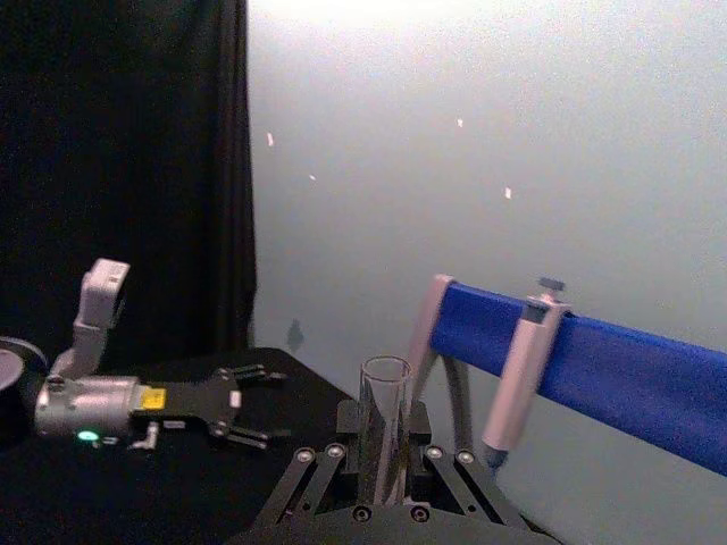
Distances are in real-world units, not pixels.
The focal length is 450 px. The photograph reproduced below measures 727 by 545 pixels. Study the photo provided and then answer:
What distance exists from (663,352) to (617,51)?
0.911ft

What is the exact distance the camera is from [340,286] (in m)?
0.801

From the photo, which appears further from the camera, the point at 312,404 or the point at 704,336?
the point at 312,404

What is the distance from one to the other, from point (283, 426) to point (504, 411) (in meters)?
0.429

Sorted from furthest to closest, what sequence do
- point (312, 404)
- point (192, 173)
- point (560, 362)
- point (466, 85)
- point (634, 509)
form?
point (192, 173) > point (312, 404) > point (466, 85) > point (634, 509) > point (560, 362)

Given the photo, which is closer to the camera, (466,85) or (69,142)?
(466,85)

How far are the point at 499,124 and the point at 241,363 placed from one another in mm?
664

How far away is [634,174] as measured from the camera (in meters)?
0.398

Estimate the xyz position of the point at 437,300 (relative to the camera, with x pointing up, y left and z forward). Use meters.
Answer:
(-0.027, -0.076, 0.443)

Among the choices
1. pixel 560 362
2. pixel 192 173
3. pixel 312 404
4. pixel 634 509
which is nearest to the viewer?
pixel 560 362

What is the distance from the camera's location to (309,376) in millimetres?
865

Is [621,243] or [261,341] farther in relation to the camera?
[261,341]

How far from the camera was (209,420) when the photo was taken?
0.424 metres

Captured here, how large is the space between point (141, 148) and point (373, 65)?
0.563 m

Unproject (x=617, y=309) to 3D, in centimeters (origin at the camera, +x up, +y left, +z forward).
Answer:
(-3.5, -24.2, 41.9)

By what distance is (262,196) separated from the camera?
103.2 centimetres

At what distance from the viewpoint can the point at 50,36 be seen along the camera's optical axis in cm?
83.4

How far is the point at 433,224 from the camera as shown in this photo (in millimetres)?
606

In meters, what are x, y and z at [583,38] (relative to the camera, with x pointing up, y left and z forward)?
(0.224, -0.212, 0.423)

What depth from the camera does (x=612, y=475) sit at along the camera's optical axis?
0.427m

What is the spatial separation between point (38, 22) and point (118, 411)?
0.814 m

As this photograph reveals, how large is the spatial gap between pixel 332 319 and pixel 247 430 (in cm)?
41.4

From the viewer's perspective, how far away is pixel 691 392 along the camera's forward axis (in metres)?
0.272
